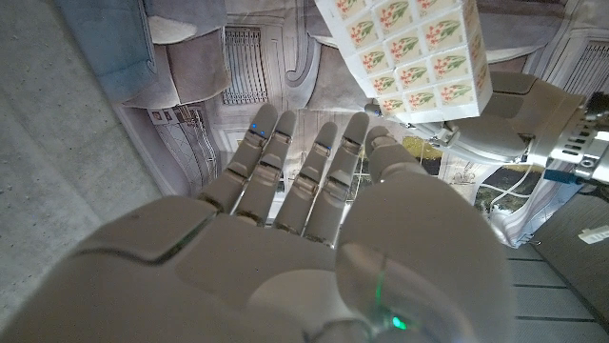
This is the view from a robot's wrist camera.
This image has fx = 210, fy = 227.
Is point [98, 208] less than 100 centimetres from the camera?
yes
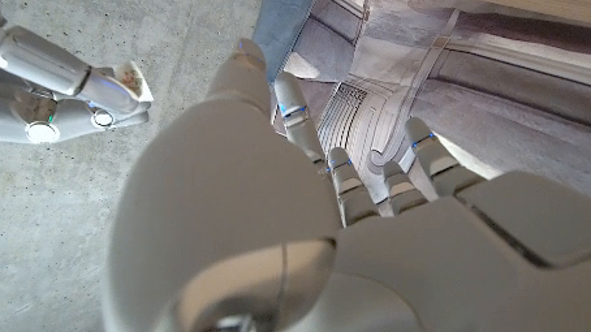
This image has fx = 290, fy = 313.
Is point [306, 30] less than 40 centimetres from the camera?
no
